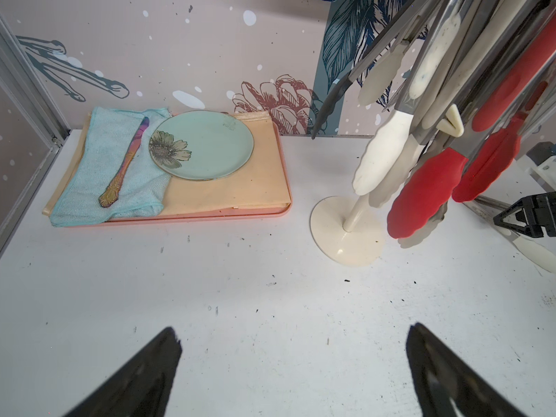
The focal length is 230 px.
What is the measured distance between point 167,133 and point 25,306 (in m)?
0.327

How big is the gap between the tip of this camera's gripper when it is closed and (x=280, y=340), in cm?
25.1

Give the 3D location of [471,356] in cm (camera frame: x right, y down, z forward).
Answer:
(28.4, 20.3, 33.3)

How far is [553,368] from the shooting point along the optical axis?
1.099 feet

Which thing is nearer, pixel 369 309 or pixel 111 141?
pixel 369 309

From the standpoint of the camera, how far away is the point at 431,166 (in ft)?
0.640

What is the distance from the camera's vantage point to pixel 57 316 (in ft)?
1.004

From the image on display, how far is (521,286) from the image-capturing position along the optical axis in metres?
0.406

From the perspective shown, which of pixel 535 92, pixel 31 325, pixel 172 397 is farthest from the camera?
pixel 31 325

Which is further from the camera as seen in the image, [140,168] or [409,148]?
[140,168]

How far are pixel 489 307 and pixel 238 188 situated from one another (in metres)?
0.472

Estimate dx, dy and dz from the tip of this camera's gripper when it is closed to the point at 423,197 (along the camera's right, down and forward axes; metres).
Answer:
(0.123, -0.058, 0.104)

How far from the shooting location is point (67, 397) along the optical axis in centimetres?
26.6

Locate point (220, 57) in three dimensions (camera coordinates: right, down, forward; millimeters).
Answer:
(-114, -283, 469)

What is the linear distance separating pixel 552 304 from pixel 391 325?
32.2 cm

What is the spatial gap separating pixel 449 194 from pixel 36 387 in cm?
45.4

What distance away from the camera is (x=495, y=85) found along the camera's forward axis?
0.525 feet

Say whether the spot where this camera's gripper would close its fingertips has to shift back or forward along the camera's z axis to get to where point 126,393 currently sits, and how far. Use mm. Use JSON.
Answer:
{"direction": "back", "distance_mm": 24}

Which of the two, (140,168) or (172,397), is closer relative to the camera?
(172,397)

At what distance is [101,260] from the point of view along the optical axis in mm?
350

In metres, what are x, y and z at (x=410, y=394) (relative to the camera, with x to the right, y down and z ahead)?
(0.172, 0.226, 0.299)

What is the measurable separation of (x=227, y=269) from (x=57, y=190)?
0.287 meters

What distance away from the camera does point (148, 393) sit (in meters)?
0.084

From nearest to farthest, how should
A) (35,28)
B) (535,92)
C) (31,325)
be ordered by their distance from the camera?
(535,92) < (31,325) < (35,28)

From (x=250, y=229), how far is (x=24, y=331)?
11.58 inches

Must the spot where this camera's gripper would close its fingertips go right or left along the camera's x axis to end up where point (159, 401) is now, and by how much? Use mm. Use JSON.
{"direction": "left", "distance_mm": 47}

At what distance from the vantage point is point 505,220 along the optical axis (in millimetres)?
455
